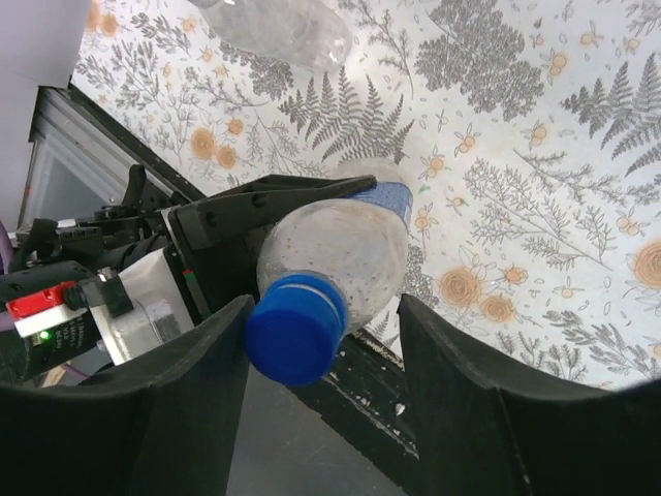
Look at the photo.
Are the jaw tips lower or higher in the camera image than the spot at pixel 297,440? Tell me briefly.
In the camera image, the jaw tips appear higher than the spot at pixel 297,440.

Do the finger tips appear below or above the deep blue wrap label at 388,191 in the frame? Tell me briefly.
The finger tips appear below the deep blue wrap label at 388,191 in the frame.

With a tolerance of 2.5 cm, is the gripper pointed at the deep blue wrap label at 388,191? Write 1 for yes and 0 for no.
0

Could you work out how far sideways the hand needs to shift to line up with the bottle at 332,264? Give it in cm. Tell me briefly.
Just about 0.2 cm right.

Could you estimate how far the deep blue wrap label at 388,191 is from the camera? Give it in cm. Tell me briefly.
25.3 cm.

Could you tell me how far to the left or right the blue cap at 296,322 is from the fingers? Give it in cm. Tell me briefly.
Around 0.9 cm left.

